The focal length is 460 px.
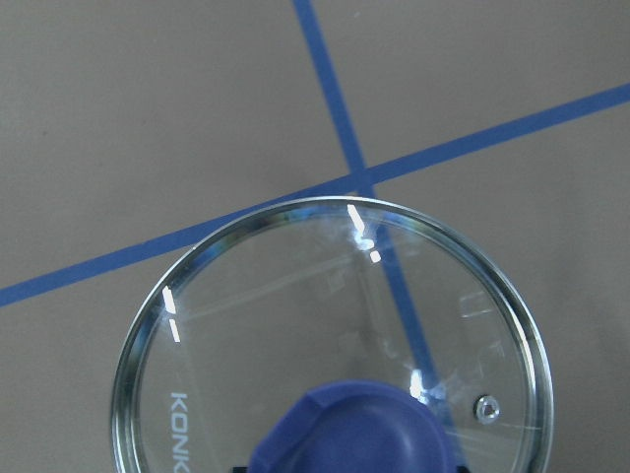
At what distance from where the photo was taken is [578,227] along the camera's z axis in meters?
0.267

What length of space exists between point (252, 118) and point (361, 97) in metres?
0.064

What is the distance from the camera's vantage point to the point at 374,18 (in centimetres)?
26.0

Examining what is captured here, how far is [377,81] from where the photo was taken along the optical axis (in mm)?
262

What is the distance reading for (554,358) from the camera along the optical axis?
0.894ft

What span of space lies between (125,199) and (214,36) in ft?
0.350

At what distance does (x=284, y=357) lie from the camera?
0.854 feet

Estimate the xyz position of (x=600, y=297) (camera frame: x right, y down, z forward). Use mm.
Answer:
(169, 35, 270)

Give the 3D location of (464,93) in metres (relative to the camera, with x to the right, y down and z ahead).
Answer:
(0.086, -0.083, 0.262)

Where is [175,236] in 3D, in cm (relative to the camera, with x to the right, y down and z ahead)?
(-8.2, -0.1, 26.8)

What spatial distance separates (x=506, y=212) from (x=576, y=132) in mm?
61

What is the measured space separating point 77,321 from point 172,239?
76 millimetres

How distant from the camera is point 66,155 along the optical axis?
0.872 ft

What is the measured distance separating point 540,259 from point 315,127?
153 millimetres

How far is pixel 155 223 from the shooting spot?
0.268m

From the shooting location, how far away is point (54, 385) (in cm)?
27.6

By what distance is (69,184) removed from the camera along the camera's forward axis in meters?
0.267

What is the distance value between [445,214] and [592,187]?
3.42 inches
